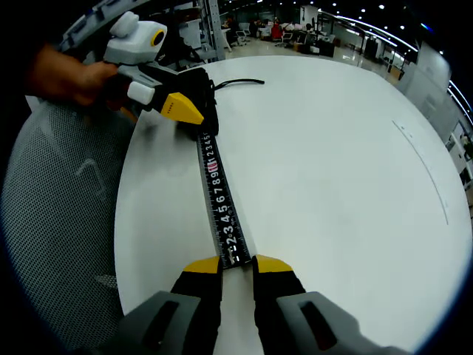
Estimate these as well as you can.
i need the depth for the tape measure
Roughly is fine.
Depth: 12 cm.
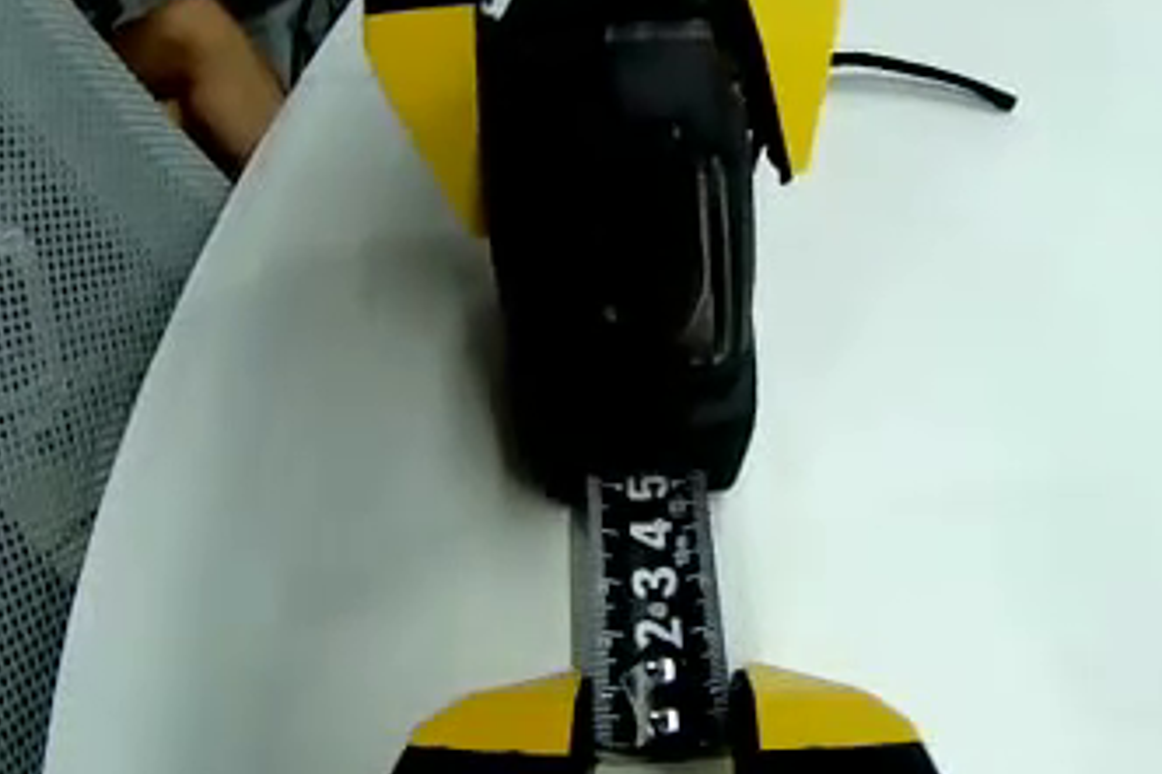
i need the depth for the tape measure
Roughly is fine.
Depth: 12 cm.
